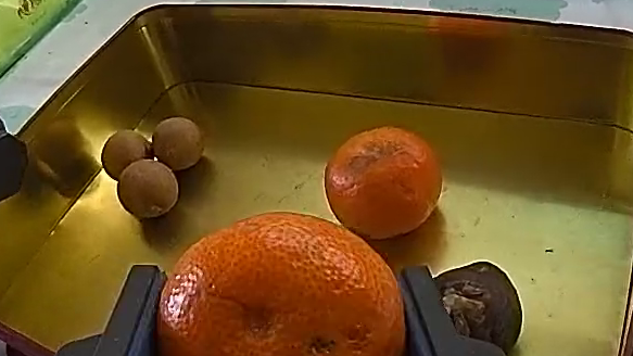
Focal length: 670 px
Trimming a strip off just one side edge, which side, left or right, would you crop to cut out the small orange fruit at pixel [382, 177] but keep the large orange at pixel [280, 314]?
Options: right | left
right
Pulling a blind down over this picture from the top, which disappears first: the small dark round fruit at pixel [177, 142] or the large orange at pixel [280, 314]?
Options: the large orange | the small dark round fruit
the small dark round fruit
Measuring horizontal pixel position from the image's left edge, is the small orange fruit at pixel [382, 177] farther from that edge than the small dark round fruit at pixel [177, 142]?
Options: no | yes
yes
To wedge a folded napkin into the gap between the large orange at pixel [280, 314] and the small dark round fruit at pixel [177, 142], which side of the small dark round fruit at pixel [177, 142] should it go against, from the camera's view: left or right?
Options: right | left
right
With depth measured from the camera, does `depth(the small dark round fruit at pixel [177, 142]) > depth(the large orange at pixel [280, 314])` hold?
Options: yes | no
yes
